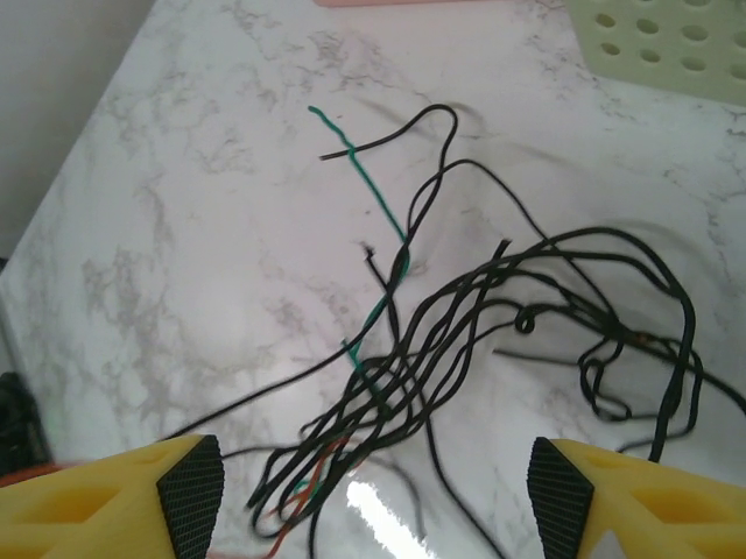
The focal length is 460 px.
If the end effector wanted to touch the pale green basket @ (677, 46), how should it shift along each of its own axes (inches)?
Right by 3.9 inches, up by 3.0 inches, forward by 4.0 inches.
